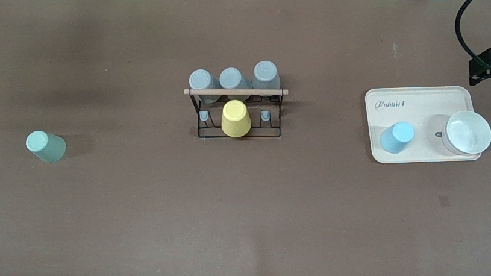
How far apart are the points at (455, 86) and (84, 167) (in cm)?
108.0
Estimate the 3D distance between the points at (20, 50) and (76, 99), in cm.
25.4
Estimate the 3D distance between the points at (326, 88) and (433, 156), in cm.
35.0
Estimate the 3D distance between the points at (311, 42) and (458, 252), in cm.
70.2
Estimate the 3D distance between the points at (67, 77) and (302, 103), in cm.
69.9
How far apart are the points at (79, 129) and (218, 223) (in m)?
0.48
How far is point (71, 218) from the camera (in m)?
1.03
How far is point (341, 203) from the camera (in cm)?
104.6
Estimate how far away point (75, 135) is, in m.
1.11
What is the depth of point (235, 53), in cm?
119.2
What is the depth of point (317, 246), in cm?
101.2
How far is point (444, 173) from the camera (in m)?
1.07
